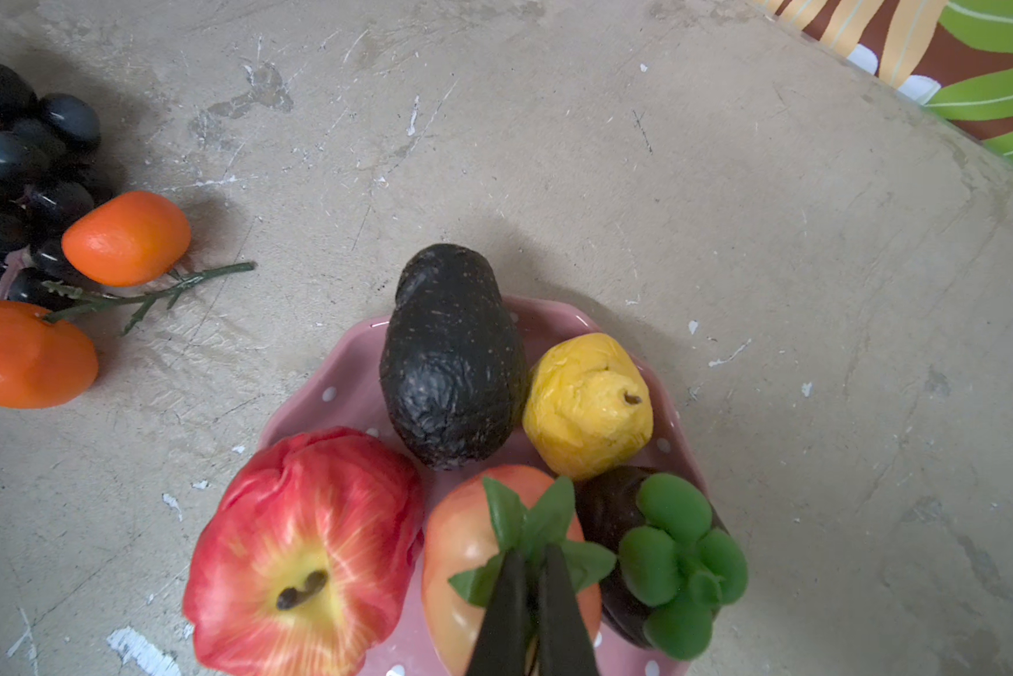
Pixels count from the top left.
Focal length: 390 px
Give me the range from the camera to the yellow lemon. Use a full sentence. Answer: The camera depth at the yellow lemon is 0.139 m.
Is the dark avocado located at 453,370's width bigger than 0.096 m? Return a boolean. Answer: false
How long is the dark avocado located at 453,370 physically? Use a full sentence. Answer: The estimated length of the dark avocado located at 453,370 is 0.074 m.
Which of the wrinkled red apple and the dark avocado located at 453,370 is at the front, depth-wise? Use a full sentence. Answer: Between the dark avocado located at 453,370 and the wrinkled red apple, the nearer to the camera turns out to be the wrinkled red apple.
